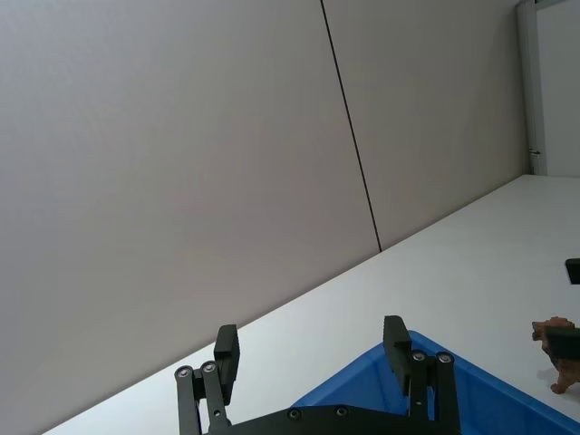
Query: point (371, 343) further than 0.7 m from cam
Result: No
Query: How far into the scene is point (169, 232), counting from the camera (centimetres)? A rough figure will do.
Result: Approx. 47 cm
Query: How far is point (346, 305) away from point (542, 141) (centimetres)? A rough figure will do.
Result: Approx. 58 cm
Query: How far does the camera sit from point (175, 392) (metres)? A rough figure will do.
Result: Approx. 0.44 m
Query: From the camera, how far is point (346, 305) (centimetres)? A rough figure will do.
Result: Approx. 52 cm
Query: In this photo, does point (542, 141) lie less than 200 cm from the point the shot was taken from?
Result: Yes
